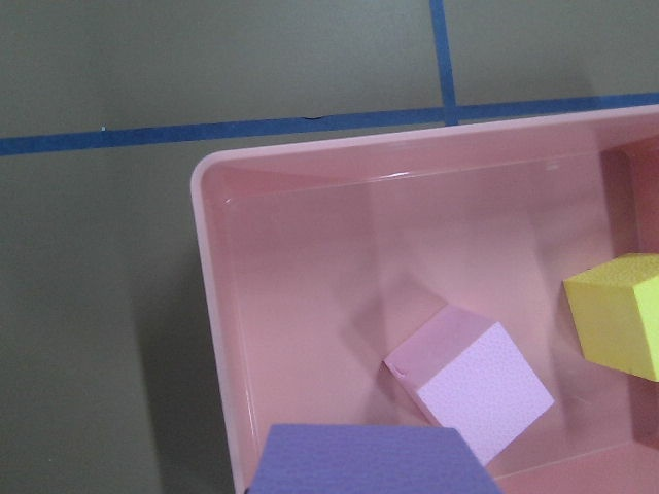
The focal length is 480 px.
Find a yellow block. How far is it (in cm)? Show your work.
Location: (614, 295)
Edge pixels: (611, 261), (611, 366)
Apparent span = 366 - 261 = 105 px
Physical span ≈ 7.2 cm
Depth = focal length * physical span / apparent span = 480 * 7.2 / 105 = 32.9 cm
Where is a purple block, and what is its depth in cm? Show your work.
Location: (307, 458)
Edge pixels: (261, 459), (476, 459)
Apparent span = 476 - 261 = 215 px
Physical span ≈ 5.5 cm
Depth = focal length * physical span / apparent span = 480 * 5.5 / 215 = 12.3 cm
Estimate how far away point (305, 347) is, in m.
0.309
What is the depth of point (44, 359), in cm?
28.5
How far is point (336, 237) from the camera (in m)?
0.310
